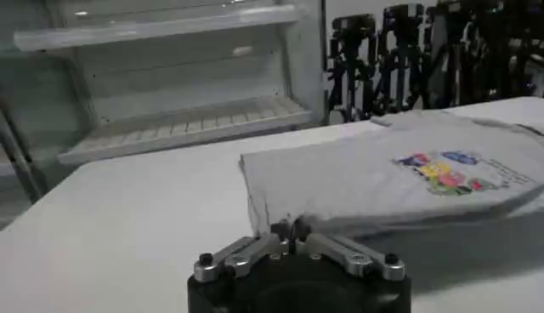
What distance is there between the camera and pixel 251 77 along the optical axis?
1353 millimetres

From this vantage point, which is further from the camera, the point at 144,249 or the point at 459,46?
the point at 459,46

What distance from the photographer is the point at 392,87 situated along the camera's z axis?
129.1cm

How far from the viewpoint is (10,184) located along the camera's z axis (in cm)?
115.9

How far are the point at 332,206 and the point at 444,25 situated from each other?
4.541 feet

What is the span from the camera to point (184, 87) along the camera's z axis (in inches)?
51.28

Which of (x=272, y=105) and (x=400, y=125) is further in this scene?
(x=272, y=105)

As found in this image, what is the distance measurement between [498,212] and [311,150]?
0.321 meters

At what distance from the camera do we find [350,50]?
1.189 m

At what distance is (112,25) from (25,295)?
88.8 centimetres

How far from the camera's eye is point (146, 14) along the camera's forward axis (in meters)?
1.197

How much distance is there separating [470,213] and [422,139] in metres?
0.253

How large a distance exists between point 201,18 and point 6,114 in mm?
620

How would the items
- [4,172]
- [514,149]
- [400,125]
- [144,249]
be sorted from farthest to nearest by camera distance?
[4,172]
[400,125]
[514,149]
[144,249]

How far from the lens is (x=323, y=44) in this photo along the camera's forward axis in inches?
35.79

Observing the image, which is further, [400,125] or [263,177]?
[400,125]

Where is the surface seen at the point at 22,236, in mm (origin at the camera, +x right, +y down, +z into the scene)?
(-371, 114, 413)

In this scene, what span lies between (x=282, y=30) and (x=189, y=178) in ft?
3.146

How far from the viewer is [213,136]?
3.412 ft

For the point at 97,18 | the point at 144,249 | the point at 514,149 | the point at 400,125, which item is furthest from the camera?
the point at 97,18

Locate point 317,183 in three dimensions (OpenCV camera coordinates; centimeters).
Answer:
(7.2, 3.7, 45.4)

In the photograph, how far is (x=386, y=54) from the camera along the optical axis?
1192 millimetres

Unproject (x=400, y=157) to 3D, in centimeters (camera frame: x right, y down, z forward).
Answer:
(23.0, -0.4, 50.3)
